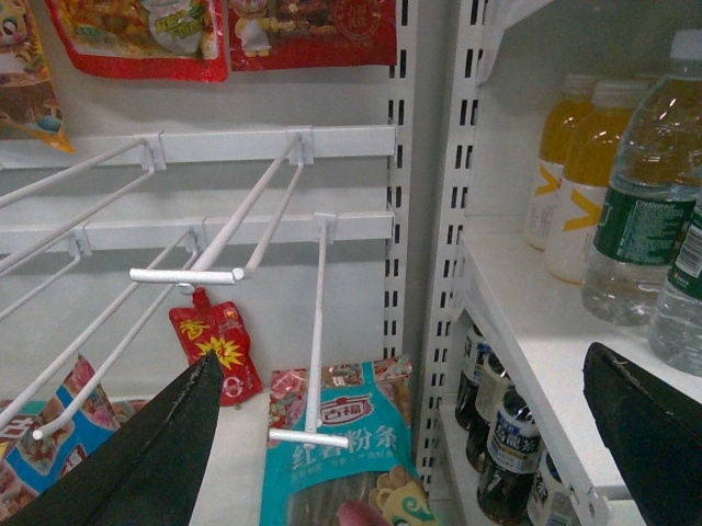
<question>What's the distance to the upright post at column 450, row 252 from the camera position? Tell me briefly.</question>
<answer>Somewhere near 22.5 inches.</answer>
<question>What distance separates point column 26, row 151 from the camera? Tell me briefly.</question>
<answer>Somewhere near 17.0 inches.</answer>
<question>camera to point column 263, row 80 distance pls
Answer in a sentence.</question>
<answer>It's about 17.1 inches away.</answer>
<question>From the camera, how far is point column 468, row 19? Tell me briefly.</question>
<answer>Roughly 17.2 inches from the viewpoint.</answer>
